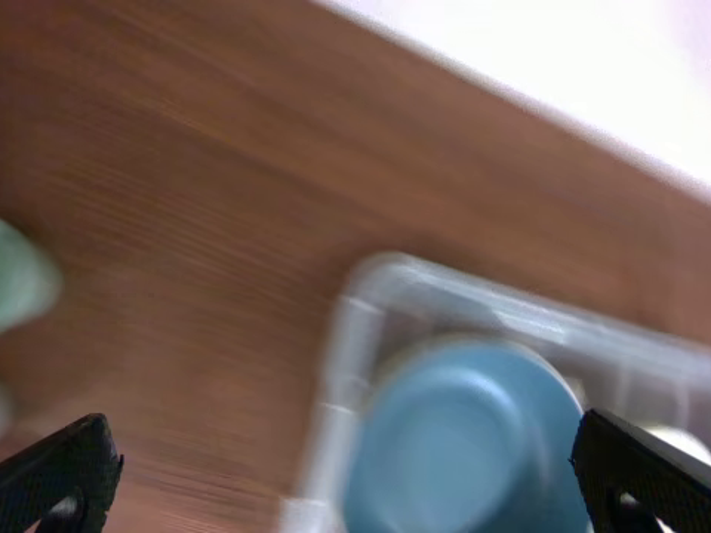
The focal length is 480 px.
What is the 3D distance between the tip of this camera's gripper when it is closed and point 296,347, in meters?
0.301

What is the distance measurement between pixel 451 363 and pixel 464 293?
0.083 m

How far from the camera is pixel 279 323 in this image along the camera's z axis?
1.275ft

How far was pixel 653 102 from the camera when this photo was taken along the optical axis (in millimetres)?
489

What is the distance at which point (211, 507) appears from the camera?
36.8 centimetres

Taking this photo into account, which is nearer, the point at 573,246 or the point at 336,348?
the point at 336,348

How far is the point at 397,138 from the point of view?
422mm

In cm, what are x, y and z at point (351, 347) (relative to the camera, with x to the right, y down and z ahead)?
(-0.3, 6.7, 40.0)

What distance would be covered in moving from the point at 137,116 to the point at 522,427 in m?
0.397

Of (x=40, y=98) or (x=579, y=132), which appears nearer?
(x=40, y=98)

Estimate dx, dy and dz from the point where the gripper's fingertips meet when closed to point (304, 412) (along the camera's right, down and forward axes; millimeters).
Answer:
(-40, 84, 293)

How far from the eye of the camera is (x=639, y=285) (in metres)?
0.472

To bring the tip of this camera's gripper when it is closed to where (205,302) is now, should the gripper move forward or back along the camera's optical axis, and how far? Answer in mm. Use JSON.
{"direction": "forward", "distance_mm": 281}

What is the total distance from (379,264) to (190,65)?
0.733 ft

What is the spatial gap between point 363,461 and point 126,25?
38.4cm

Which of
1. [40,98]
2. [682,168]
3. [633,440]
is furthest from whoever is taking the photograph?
[682,168]

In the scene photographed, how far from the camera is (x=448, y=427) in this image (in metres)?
0.389

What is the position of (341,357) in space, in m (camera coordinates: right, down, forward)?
(-0.012, 0.075, 0.398)

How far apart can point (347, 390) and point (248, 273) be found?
0.125m

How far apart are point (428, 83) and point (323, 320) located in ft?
0.758

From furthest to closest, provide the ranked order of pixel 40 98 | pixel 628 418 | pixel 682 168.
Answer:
pixel 682 168
pixel 628 418
pixel 40 98

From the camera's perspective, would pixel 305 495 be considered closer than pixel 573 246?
Yes

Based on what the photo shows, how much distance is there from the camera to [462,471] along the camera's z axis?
0.391 metres

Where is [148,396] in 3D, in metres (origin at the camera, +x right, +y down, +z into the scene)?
(-0.157, 0.099, 0.363)

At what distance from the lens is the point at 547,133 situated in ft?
1.502

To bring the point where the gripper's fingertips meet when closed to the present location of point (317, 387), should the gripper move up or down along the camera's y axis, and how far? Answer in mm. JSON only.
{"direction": "down", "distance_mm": 65}

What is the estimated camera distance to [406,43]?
0.429m
